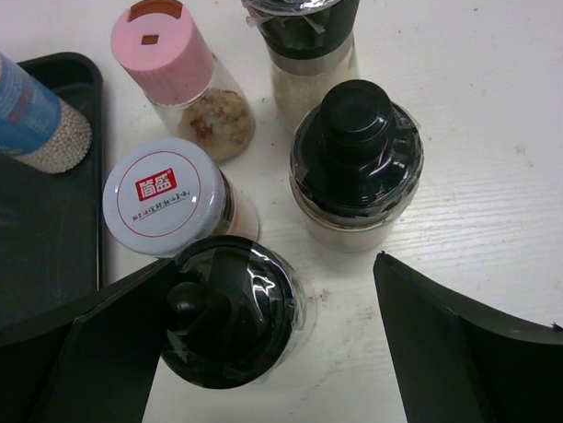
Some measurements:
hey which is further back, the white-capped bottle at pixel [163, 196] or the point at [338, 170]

The white-capped bottle at pixel [163, 196]

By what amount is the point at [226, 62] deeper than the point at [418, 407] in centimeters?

About 21 centimetres

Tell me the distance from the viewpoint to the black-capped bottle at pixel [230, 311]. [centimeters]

About 14 centimetres

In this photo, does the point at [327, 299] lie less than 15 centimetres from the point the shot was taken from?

No

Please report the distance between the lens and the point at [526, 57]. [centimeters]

About 27 centimetres

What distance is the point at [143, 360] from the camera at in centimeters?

About 11 centimetres

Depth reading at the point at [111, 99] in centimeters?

About 32 centimetres

